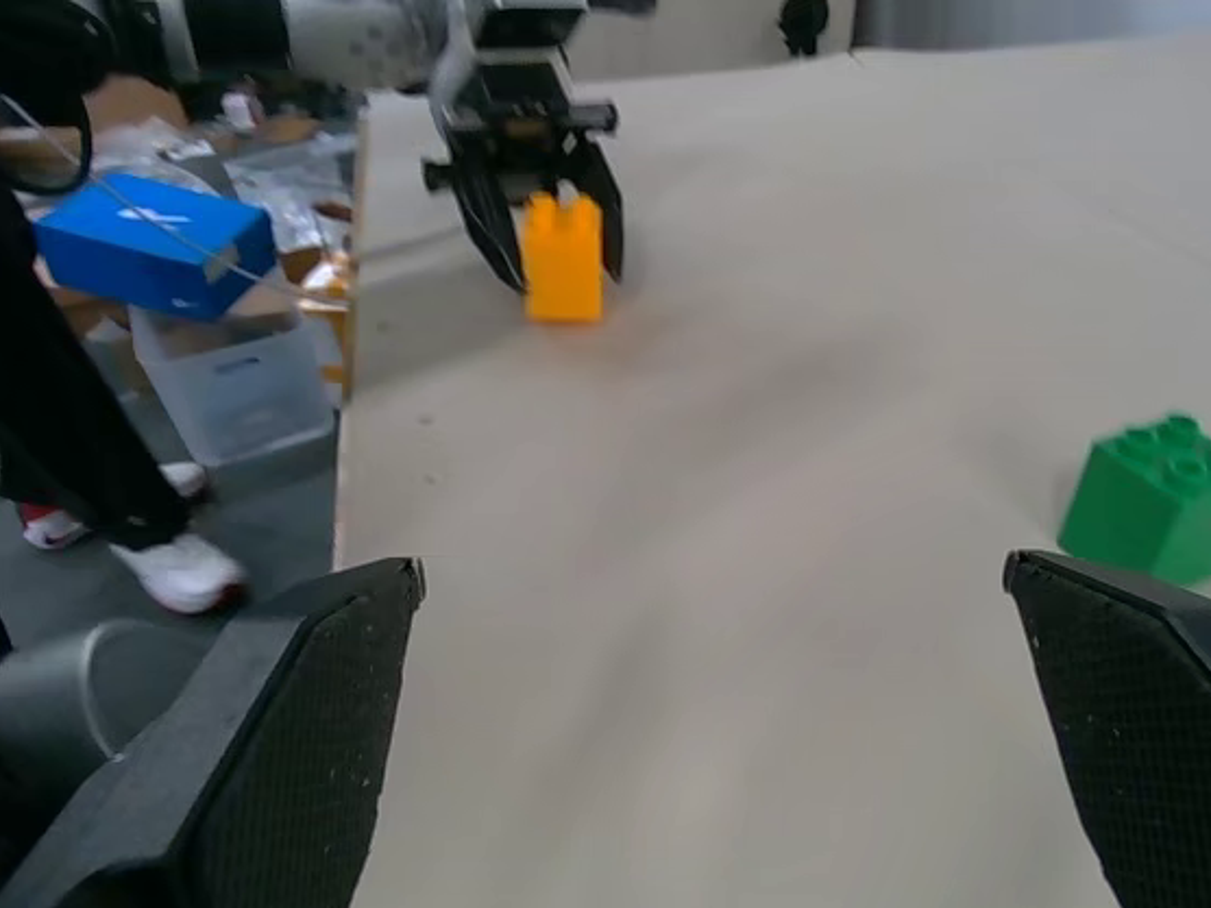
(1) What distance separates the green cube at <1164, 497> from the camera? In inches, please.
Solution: 8.5 in
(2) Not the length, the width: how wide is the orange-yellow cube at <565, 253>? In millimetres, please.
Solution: 32 mm
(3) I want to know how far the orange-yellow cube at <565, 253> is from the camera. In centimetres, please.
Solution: 34.0 cm
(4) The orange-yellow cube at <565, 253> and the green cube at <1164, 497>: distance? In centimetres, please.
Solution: 23.0 cm
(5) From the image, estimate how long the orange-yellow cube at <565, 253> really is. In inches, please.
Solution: 1.9 in
